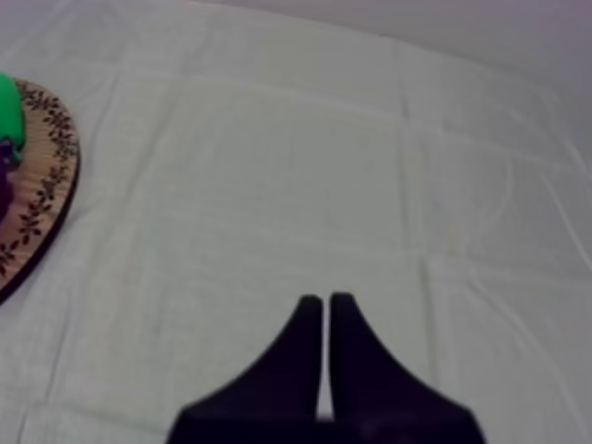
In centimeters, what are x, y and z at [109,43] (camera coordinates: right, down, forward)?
(-22.9, -21.3, 49.1)

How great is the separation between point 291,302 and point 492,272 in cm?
16.9

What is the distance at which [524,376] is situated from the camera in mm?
287

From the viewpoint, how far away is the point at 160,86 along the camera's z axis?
445 millimetres

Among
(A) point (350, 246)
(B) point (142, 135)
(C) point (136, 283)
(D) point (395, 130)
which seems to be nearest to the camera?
(C) point (136, 283)

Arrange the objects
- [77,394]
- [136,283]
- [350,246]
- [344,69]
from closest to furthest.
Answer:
[77,394]
[136,283]
[350,246]
[344,69]

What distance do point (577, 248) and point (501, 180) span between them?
105mm

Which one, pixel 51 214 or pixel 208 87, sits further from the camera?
pixel 208 87

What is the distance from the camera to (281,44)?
1.759 ft

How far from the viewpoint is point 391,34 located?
0.596 metres

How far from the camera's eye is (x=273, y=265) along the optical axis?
1.063ft

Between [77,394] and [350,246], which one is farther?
[350,246]

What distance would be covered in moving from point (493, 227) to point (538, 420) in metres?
0.182

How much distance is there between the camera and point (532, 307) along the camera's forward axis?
329 mm

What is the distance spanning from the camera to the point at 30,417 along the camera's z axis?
222 mm

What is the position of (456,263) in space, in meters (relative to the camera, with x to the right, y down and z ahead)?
(0.128, 0.034, 0.350)

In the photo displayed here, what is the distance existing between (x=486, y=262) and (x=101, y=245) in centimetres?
30.1

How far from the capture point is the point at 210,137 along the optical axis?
406 mm

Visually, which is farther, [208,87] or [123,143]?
[208,87]

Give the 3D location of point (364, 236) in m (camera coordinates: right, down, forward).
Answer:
(0.053, 0.012, 0.356)

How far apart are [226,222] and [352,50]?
12.86 inches

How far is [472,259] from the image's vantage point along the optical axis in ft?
1.166

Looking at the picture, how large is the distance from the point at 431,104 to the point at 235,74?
225 millimetres
